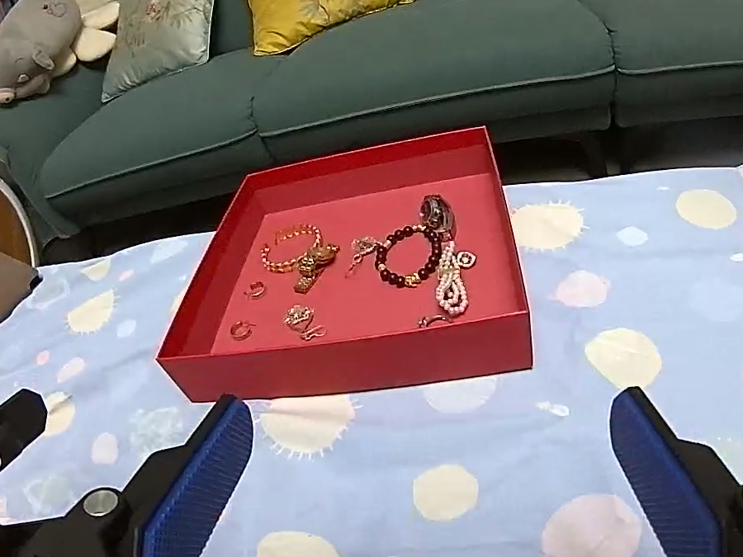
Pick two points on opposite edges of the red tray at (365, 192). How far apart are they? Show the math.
Physical size ≈ 25.7 cm
Edges: (186, 294), (514, 246)
Size in the image = √((514 - 186)² + (294 - 246)²) = 331 px
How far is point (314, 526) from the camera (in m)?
0.243
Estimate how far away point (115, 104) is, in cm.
117.6
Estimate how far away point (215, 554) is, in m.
0.234
